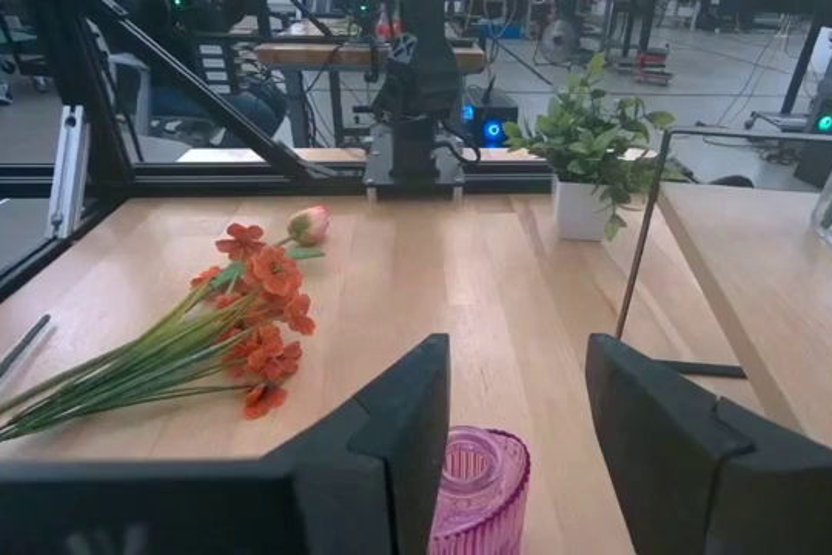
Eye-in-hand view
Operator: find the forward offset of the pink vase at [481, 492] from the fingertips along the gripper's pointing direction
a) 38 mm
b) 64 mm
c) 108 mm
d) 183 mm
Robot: b
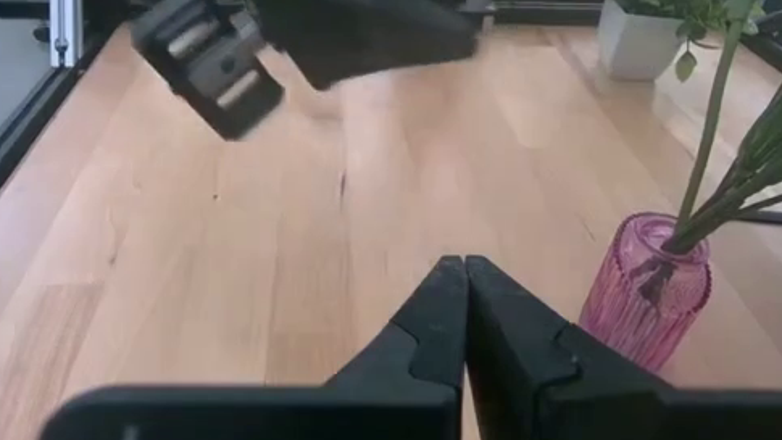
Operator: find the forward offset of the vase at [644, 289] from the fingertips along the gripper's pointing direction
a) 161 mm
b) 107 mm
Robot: b
